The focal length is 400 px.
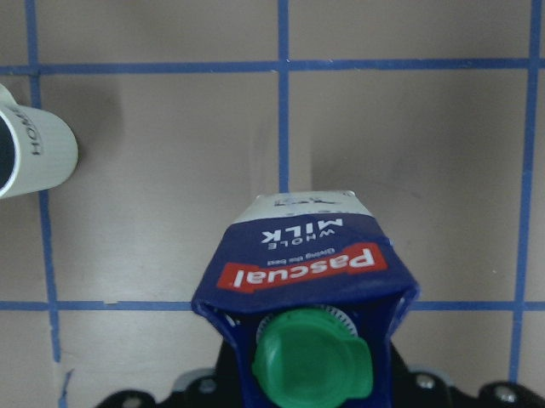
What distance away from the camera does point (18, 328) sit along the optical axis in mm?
418

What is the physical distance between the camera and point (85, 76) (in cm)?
38.0

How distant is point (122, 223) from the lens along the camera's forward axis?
0.40 meters

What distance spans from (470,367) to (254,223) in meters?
0.35

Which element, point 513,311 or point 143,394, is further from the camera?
point 513,311

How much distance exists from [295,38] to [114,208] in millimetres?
242

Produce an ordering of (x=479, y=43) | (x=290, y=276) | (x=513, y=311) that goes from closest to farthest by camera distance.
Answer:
(x=290, y=276), (x=479, y=43), (x=513, y=311)

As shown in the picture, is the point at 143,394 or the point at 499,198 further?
the point at 499,198

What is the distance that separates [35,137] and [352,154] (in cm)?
27.7

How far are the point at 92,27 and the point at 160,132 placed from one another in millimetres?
116

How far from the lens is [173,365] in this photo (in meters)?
0.42

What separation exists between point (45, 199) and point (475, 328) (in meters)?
0.46

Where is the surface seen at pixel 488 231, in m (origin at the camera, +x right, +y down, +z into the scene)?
(0.212, 0.027, 0.391)

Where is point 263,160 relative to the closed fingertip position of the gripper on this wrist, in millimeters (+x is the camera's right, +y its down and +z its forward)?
(-22, -101, 227)

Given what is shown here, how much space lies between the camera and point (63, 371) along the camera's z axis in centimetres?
42.4

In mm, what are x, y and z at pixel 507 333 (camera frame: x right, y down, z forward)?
(239, 133, 405)

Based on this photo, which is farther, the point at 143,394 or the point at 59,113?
the point at 59,113

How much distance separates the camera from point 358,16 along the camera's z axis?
366 millimetres

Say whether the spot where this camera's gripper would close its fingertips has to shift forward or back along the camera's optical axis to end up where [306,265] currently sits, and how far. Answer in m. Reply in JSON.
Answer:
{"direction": "back", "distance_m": 0.021}

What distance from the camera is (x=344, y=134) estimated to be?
382 mm

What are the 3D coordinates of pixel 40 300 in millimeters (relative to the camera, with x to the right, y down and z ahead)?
(-245, 101, 413)

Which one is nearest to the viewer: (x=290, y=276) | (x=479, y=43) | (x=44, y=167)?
(x=290, y=276)

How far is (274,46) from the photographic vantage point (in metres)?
0.37

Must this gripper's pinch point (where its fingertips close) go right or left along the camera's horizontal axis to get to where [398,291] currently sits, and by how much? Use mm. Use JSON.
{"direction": "right", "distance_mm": 25}

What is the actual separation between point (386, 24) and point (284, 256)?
303 millimetres

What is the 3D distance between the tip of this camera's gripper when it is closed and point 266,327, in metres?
0.05

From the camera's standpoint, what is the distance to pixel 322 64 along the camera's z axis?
1.223 feet
